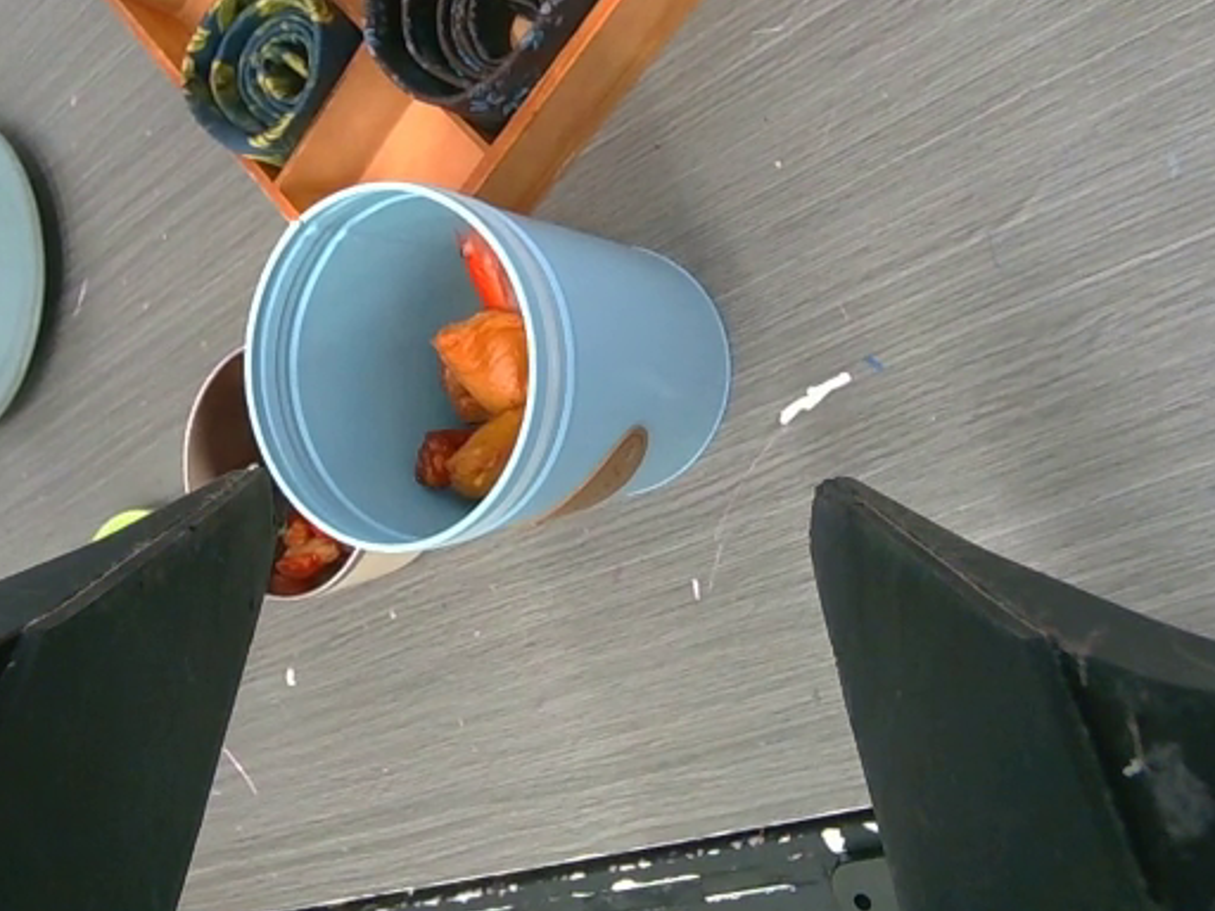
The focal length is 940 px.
Please check if the light-blue cylinder's width goes beyond 0.2m.
Answer:
no
How far is the light-blue cylinder from where the picture was taken, in m? Tell me briefly.
Answer:
Its depth is about 0.309m.
